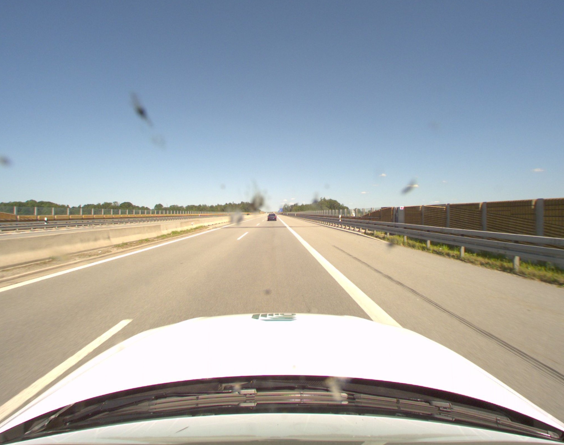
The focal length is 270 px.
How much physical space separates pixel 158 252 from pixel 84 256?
2560mm

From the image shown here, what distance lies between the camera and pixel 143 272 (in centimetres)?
706

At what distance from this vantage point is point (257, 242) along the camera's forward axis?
1413cm

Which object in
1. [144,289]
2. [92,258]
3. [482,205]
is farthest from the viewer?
[482,205]

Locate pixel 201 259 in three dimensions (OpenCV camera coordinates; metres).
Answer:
(-2.75, 1.23, 9.12)

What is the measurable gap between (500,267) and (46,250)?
540 inches

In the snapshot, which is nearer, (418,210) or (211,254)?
(211,254)

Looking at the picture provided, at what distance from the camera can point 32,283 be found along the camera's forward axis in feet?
19.7

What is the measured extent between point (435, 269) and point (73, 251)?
475 inches

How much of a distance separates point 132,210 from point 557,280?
47171 mm

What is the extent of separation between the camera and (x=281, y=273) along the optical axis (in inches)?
273

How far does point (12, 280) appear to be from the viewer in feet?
21.0

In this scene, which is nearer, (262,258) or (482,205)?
(262,258)

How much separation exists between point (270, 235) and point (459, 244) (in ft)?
38.3

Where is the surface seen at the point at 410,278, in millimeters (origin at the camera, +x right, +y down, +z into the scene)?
(2859, 1231, 6260)

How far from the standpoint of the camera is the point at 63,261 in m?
8.64

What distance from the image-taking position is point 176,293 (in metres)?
5.20

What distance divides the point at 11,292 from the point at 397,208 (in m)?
17.6

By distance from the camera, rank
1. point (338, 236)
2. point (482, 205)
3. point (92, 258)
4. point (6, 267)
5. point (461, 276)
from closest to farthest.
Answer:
point (461, 276)
point (6, 267)
point (92, 258)
point (482, 205)
point (338, 236)

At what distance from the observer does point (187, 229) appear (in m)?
23.2

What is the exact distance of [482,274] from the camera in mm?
6661

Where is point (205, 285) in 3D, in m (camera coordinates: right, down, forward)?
(-1.64, 1.32, 5.75)

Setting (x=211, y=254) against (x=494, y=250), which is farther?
(x=211, y=254)
